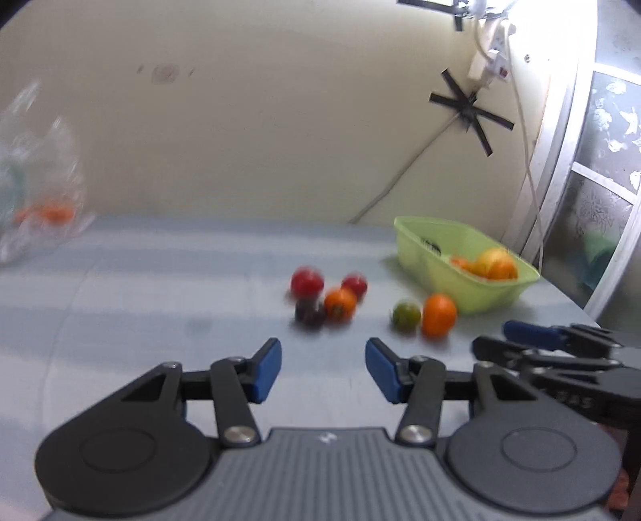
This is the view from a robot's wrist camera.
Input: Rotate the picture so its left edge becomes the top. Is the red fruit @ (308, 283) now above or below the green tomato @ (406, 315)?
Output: above
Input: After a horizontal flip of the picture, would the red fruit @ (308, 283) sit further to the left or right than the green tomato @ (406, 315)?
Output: right
